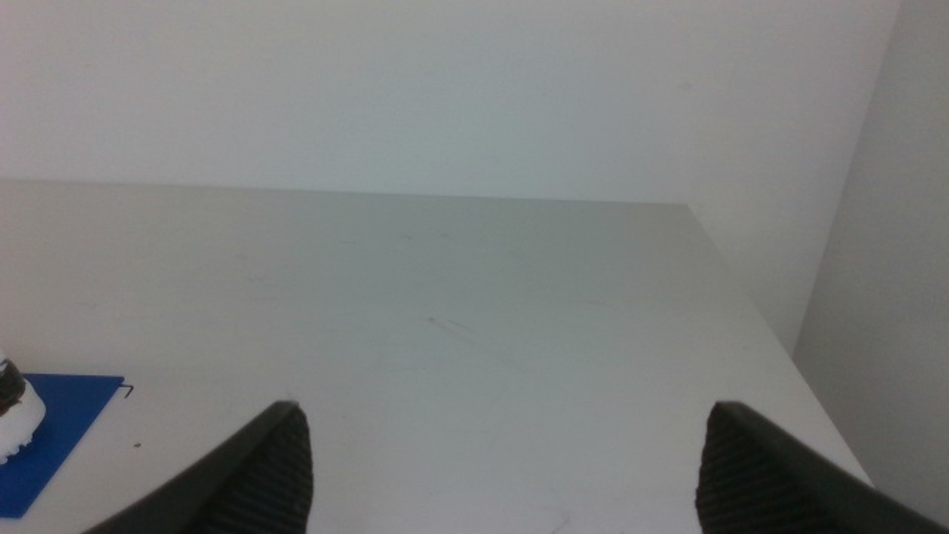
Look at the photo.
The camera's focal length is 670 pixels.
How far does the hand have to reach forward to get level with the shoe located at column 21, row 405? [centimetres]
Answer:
17.9
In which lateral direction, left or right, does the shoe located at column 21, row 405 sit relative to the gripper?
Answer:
left
